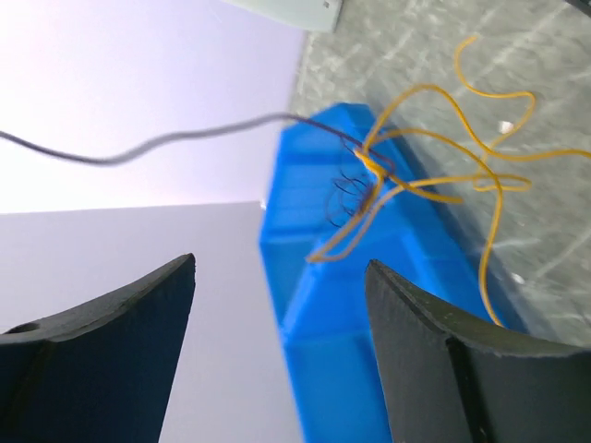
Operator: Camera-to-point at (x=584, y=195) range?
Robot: 20.6 centimetres
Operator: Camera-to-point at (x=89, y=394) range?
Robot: 7.5 centimetres
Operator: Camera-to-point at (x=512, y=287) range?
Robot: 25.6 centimetres
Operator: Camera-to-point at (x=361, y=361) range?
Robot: 43.6 centimetres
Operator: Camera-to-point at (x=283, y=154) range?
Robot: 39.3 centimetres
